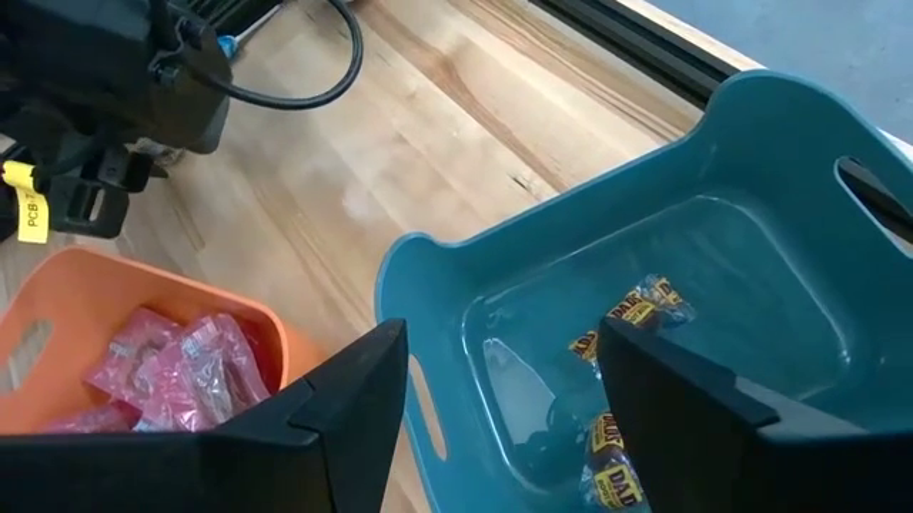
Operator: Fingertips to the teal bin at (x=742, y=128): how far?
Robot: 171 mm
